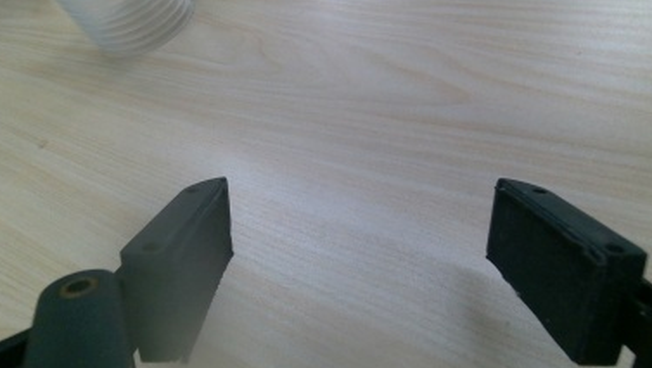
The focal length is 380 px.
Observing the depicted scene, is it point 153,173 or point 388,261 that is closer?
point 388,261

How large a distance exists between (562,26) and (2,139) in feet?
0.995

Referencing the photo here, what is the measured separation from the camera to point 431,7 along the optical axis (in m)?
0.196

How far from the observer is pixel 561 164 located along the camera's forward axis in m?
0.139

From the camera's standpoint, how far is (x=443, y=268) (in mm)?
130

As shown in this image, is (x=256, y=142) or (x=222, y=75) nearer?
(x=256, y=142)

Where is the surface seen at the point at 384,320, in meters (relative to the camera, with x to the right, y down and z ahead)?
(0.020, 0.045, 0.125)

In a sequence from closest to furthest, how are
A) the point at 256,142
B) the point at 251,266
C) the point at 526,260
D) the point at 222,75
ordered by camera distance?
the point at 526,260 < the point at 251,266 < the point at 256,142 < the point at 222,75

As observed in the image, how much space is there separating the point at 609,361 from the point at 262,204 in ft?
0.396

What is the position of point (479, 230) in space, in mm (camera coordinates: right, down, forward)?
(55, 17, 134)

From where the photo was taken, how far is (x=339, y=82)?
0.600ft

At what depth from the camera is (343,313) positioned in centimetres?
12.9

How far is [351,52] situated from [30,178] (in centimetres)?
17.9

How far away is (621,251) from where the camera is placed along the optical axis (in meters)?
0.065

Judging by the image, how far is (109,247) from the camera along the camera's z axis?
16.2cm

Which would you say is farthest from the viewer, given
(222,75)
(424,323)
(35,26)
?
(35,26)

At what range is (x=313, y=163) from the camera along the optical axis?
0.533 feet

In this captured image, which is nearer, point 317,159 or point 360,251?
point 360,251

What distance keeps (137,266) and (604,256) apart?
81mm

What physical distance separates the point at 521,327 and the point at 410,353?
35mm

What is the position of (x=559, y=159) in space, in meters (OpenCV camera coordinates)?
(0.088, -0.009, 0.141)

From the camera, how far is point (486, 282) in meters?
0.125

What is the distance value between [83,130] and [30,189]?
0.039 m
